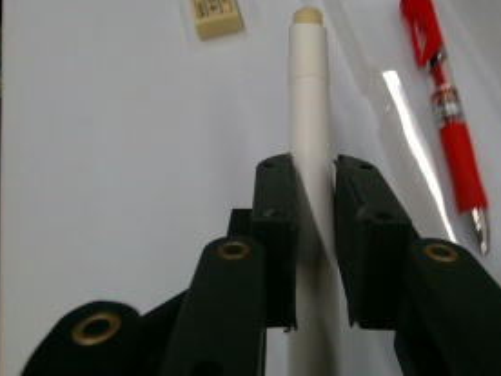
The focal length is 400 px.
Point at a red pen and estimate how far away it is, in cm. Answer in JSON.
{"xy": [442, 108], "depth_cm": 17.1}
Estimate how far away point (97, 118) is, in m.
0.18
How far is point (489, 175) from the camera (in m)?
0.17
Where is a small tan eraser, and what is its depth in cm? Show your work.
Location: (213, 8)
Endpoints: (191, 11), (236, 0)
Apparent size = sqrt((236 - 191)^2 + (11 - 0)^2) = 46 px
Real size ≈ 2.4 cm
Distance from the camera = focal length * real size / apparent size = 400 * 2.4 / 46 = 20.9 cm
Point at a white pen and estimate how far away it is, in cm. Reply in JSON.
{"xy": [307, 93], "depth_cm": 9.7}
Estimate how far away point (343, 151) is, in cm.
17.5
